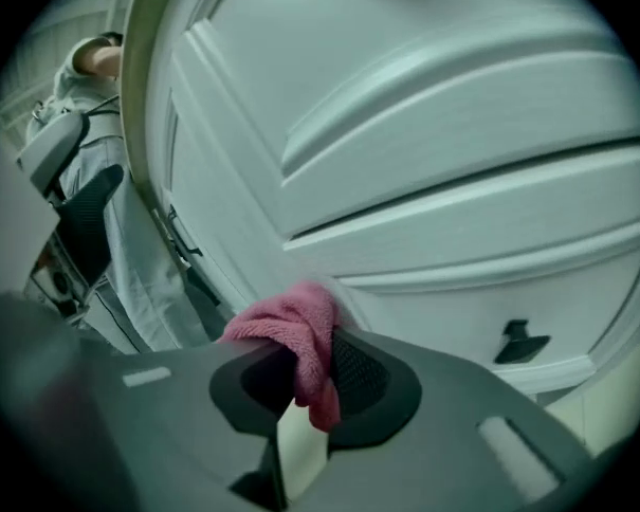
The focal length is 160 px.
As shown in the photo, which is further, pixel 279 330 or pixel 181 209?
pixel 181 209

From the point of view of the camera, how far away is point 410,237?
62 millimetres

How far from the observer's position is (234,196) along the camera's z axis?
0.373 feet

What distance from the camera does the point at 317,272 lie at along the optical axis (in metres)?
0.11

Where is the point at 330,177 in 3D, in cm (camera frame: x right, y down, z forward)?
(0.5, -3.5, 6.7)

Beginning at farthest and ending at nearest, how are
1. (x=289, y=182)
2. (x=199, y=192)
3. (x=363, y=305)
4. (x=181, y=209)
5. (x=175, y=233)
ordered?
(x=175, y=233) → (x=181, y=209) → (x=199, y=192) → (x=363, y=305) → (x=289, y=182)

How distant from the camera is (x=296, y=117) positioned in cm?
5.9

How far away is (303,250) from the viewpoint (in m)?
0.10

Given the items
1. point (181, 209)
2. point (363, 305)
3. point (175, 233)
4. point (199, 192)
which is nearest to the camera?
point (363, 305)

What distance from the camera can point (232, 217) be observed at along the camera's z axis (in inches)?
5.28

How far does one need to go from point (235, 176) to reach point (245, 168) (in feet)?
0.05

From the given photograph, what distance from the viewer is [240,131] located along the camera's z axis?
7.3 centimetres

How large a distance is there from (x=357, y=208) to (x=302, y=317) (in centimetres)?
7.3

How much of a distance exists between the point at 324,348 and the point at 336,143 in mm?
115

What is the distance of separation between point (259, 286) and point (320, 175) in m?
0.17

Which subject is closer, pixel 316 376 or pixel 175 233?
pixel 316 376

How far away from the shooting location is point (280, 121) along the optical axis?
62 mm

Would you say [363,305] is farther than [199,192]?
No

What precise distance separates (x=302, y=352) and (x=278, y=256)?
7.4 centimetres

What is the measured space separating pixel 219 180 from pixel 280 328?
0.406ft

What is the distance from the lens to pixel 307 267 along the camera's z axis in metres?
0.11

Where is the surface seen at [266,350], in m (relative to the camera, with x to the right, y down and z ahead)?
(-0.027, 0.047, 0.071)

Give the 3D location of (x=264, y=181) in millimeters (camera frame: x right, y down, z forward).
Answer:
(-34, -45, 89)
